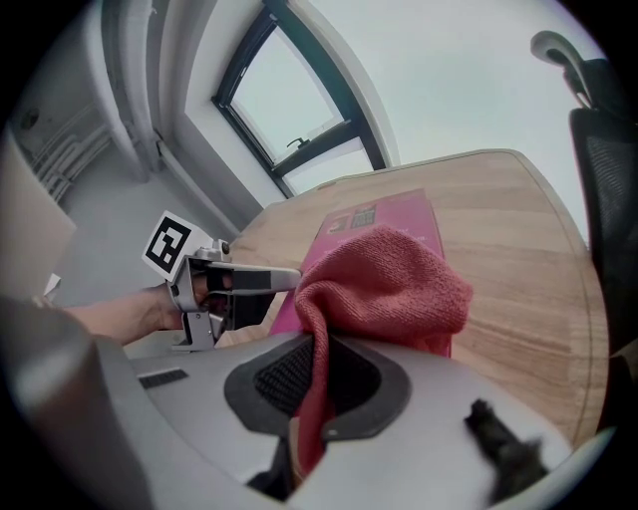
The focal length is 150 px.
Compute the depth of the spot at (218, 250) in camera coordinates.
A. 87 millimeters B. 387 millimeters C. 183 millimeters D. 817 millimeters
C
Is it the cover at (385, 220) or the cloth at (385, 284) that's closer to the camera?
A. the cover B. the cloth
B
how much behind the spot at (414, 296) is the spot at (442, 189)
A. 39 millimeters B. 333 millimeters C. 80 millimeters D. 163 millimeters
D
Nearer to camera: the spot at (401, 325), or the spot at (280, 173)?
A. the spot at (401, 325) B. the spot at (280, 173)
A
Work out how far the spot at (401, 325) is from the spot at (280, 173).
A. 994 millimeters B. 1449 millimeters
B
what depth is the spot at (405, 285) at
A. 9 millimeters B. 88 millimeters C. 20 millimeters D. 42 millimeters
B
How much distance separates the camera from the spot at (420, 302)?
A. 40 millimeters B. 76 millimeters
B
